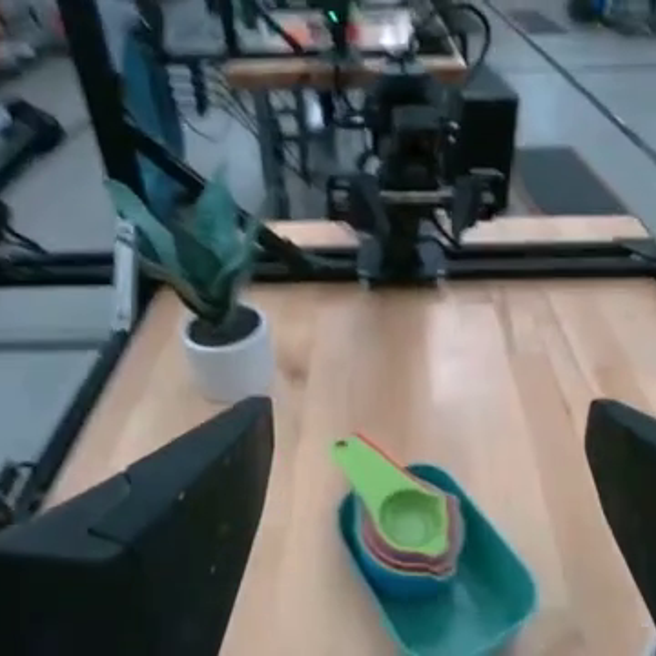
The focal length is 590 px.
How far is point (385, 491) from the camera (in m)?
0.45
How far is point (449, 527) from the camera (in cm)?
44.1
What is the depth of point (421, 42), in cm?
195.2
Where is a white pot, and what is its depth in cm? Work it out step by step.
Position in the image: (230, 365)
Opposite edges: (189, 365), (269, 348)
Apparent size = √((269 - 189)² + (365 - 348)²) = 82 px
Actual size ≈ 8.8 cm
Distance from the camera = focal length × actual size / apparent size = 590 × 8.8 / 82 = 63.3 cm
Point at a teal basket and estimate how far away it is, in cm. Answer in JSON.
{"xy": [461, 622], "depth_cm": 44.6}
